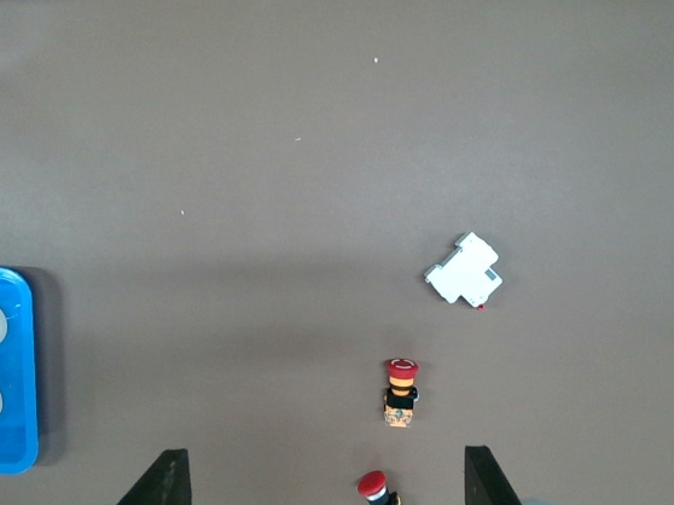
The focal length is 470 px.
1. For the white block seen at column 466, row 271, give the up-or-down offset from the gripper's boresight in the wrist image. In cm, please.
3.3cm up in the tool frame.
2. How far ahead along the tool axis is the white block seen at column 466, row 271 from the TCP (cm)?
37.3cm from the fingertips.
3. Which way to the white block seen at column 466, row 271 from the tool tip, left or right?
I'd say right.
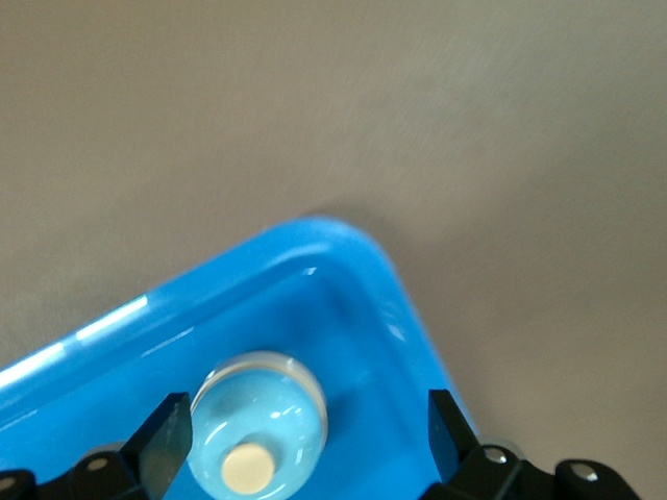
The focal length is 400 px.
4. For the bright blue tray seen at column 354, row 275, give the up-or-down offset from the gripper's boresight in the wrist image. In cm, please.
4.9cm up in the tool frame.
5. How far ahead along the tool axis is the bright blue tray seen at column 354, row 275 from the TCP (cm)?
1.0cm from the fingertips.
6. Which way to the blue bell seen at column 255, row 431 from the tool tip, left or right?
I'd say left.
